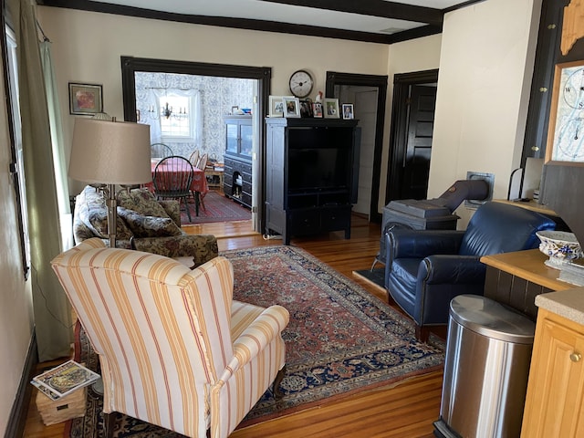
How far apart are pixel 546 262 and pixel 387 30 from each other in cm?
477

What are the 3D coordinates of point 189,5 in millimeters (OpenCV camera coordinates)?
(-1122, -2339, 4801)

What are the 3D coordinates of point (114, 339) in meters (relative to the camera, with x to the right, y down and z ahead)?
(-0.73, 0.50, 1.81)

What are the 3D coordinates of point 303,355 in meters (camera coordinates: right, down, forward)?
(0.08, 0.92, 2.95)

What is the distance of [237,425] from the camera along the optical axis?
7.08 feet

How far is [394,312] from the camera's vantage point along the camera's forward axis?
3668 mm

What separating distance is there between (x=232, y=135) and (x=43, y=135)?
243 inches

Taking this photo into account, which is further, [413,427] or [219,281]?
[413,427]

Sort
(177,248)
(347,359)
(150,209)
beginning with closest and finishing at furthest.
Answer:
(347,359), (177,248), (150,209)

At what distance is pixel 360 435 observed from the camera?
2.21 metres

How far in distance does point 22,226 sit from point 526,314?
282 cm

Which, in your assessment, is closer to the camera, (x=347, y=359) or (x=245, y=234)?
(x=347, y=359)

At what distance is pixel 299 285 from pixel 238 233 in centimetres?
215

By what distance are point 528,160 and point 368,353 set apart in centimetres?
244

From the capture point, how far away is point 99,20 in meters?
4.87

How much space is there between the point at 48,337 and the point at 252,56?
417cm

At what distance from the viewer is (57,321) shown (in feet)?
9.08

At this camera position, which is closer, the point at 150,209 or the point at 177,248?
the point at 177,248

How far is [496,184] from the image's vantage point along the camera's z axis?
430cm

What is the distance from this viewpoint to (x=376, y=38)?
20.5ft

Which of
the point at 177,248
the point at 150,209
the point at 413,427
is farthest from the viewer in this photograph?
the point at 150,209

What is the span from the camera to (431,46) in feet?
18.7

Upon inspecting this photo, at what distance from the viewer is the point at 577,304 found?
1.56 m
